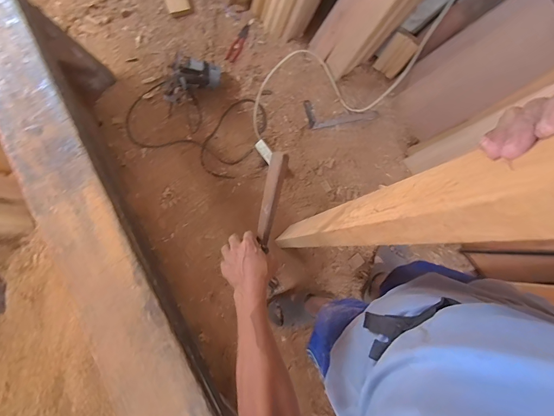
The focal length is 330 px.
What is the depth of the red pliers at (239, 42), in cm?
151.3
